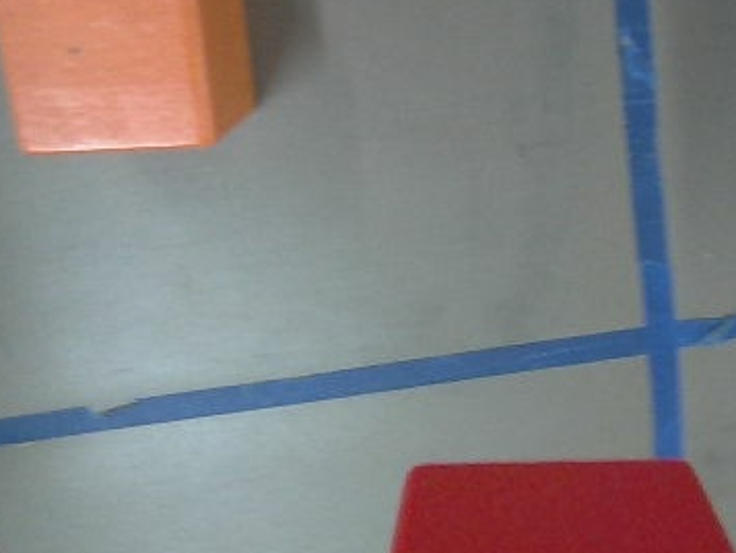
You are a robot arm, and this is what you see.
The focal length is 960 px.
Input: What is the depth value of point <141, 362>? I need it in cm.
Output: 32.4 cm
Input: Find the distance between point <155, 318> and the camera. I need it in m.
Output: 0.318 m
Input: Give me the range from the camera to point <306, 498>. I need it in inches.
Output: 13.2 in
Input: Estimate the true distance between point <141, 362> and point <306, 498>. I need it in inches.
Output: 2.9 in
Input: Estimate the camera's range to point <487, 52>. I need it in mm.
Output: 279 mm
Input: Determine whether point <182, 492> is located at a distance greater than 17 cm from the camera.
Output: yes
